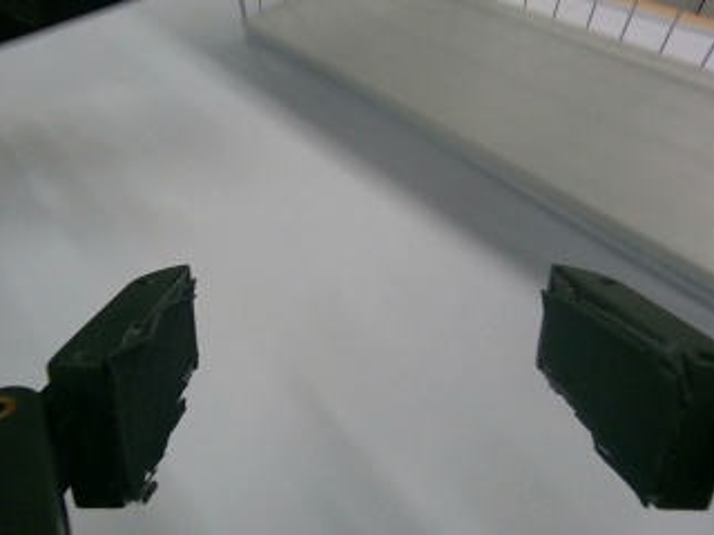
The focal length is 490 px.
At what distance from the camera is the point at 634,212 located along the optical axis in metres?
0.24

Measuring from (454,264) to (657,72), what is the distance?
0.19 m

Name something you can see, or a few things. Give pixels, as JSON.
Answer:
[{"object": "wire rack", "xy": [639, 134]}]

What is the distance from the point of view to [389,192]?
10.76 inches

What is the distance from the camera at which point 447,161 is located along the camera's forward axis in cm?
28.7

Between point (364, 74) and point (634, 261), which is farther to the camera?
point (364, 74)

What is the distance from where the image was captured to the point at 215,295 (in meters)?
0.23

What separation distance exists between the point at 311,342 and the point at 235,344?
3.5 cm

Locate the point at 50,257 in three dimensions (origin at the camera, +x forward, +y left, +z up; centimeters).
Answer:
(25.5, 16.9, 0.6)

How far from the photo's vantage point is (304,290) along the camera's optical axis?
0.769ft

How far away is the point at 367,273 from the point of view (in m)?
0.24

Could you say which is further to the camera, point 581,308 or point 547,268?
point 547,268

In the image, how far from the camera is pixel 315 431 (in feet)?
0.63

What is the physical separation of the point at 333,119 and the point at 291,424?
0.669 ft

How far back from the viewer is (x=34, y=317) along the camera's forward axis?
0.23 m

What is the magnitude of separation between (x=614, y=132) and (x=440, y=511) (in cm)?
21.9

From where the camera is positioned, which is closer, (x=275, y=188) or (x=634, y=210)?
(x=634, y=210)

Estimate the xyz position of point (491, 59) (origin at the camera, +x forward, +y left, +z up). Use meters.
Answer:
(0.325, -0.088, 0.138)
